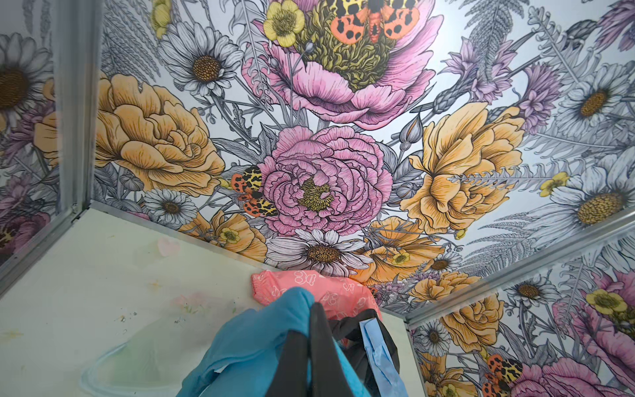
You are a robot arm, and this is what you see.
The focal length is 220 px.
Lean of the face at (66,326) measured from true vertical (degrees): 90
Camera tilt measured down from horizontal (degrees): 31
